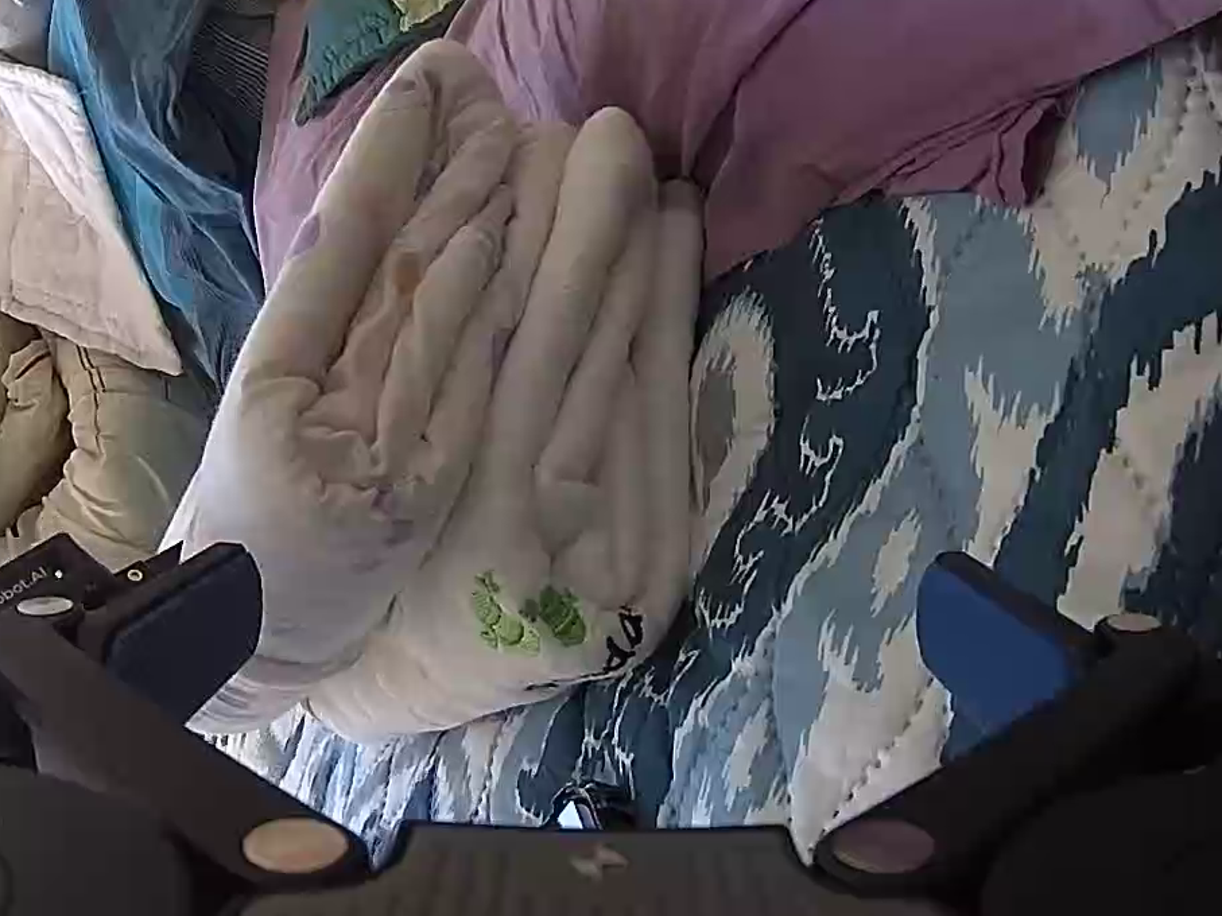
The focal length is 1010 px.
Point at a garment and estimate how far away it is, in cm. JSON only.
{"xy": [449, 455], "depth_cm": 22.0}
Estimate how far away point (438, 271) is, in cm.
24.4
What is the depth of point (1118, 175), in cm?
15.7
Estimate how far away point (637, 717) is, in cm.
21.4
